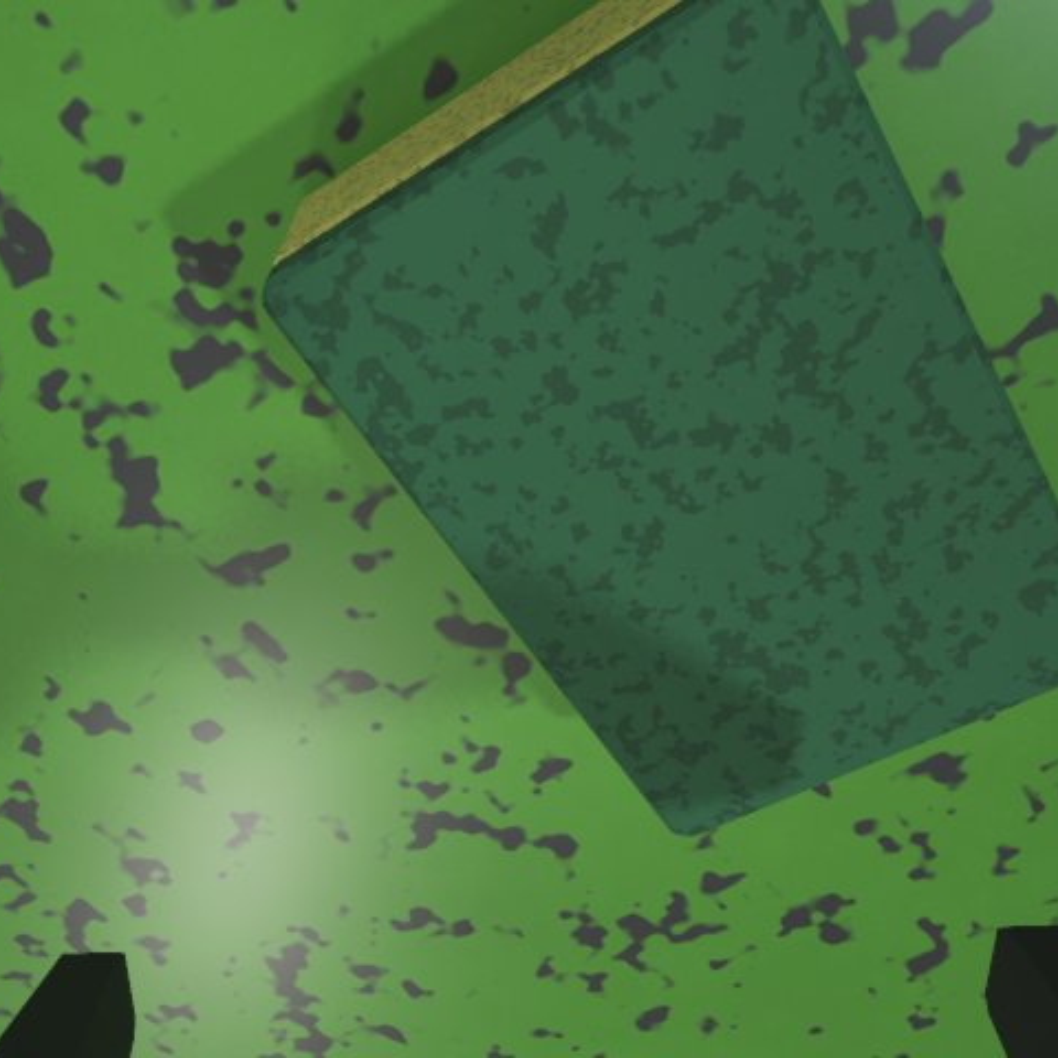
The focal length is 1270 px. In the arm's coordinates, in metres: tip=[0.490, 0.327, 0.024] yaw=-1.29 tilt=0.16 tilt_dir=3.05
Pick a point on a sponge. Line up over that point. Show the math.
Sponge: at (697, 402)
Where the gripper would land: (549, 601)
Offset right in the image ≈ 0.014 m
Offset up in the image ≈ 0.047 m
Image right, in the arm's axes = (cos(yaw), sin(yaw)) = (cos(-1.29), sin(-1.29)) = (0.277, -0.961)
Image up, in the arm's axes = (-sin(yaw), cos(yaw)) = (0.961, 0.277)
Move = offset right × image right + offset up × image up = 0.014 × (0.277, -0.961) + 0.047 × (0.961, 0.277) = (0.049, 0.000) m
New position = tip + move = (0.490, 0.327) + (0.049, 0.000) = (0.539, 0.327) m
Distance to move = √(0.049² + 0.000²) = 0.049 m
Lined up to begin with (within 0.02 m)? 0.049 ≥ 0.02, so no
